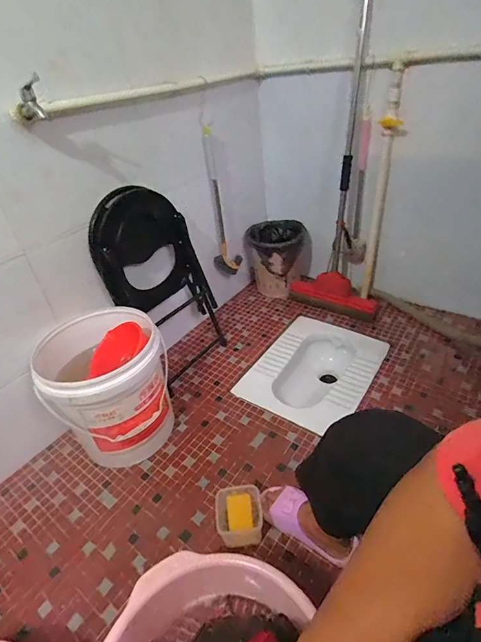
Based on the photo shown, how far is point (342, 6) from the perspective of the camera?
106.6 centimetres

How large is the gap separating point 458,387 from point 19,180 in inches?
52.21

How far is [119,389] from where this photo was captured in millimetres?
908

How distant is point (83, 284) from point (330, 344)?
2.985 feet

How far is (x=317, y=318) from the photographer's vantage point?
4.968 ft

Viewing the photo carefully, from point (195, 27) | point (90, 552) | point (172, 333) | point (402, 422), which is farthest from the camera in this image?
point (172, 333)

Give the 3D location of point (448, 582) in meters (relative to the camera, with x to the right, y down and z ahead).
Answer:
(0.161, 0.202, 0.293)

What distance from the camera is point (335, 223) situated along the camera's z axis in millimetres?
1422

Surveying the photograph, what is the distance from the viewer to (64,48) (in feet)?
2.787

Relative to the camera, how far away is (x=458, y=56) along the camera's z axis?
1024 millimetres

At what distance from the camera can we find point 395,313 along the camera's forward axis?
56.28 inches

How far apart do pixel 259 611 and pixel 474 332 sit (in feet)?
3.540

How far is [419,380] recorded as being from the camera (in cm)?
118.8

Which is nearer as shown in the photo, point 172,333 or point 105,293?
point 105,293

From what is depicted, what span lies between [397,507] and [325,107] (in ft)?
3.933

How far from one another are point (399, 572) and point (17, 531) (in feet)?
3.252

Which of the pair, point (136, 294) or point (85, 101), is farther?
point (136, 294)

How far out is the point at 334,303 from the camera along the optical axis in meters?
1.469

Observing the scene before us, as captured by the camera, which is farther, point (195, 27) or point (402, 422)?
point (195, 27)

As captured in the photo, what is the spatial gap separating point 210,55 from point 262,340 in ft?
3.209

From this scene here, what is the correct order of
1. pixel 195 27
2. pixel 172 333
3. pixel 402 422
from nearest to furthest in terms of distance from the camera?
pixel 402 422, pixel 195 27, pixel 172 333

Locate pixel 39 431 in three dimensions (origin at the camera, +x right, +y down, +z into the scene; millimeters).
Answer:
(-600, 329, 1118)

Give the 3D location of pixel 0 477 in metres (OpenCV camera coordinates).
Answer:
(-0.671, 0.438, 1.054)
